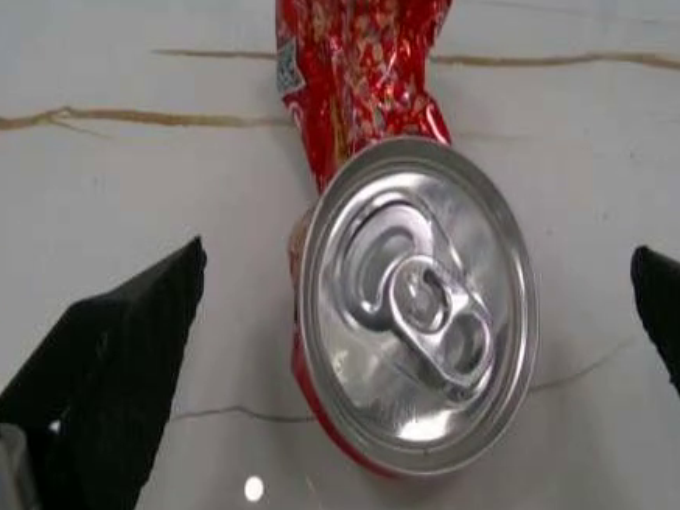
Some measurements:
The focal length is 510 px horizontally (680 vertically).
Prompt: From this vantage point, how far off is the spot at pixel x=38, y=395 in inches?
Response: 3 inches

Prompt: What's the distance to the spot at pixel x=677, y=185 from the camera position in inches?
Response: 6 inches

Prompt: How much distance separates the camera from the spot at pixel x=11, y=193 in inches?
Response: 6 inches

